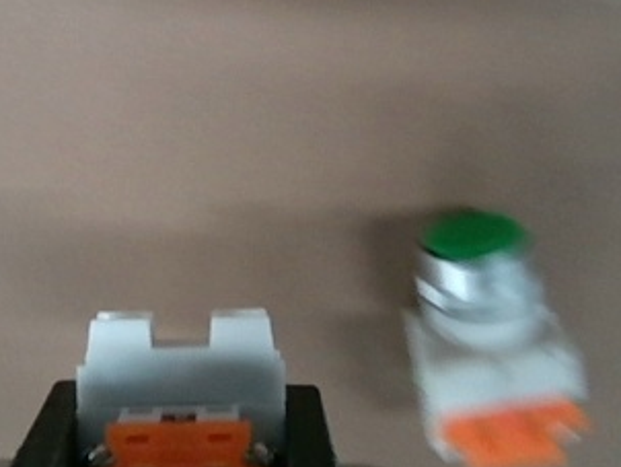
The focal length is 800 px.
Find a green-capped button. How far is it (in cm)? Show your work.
Location: (463, 237)
Edge pixels: (422, 235), (527, 235)
Apparent span = 527 - 422 = 105 px
Physical span: about 2.6 cm
Depth = focal length * physical span / apparent span = 800 * 2.6 / 105 = 19.8 cm
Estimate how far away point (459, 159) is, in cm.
21.4
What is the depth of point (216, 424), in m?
0.134
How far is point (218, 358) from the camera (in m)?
0.143
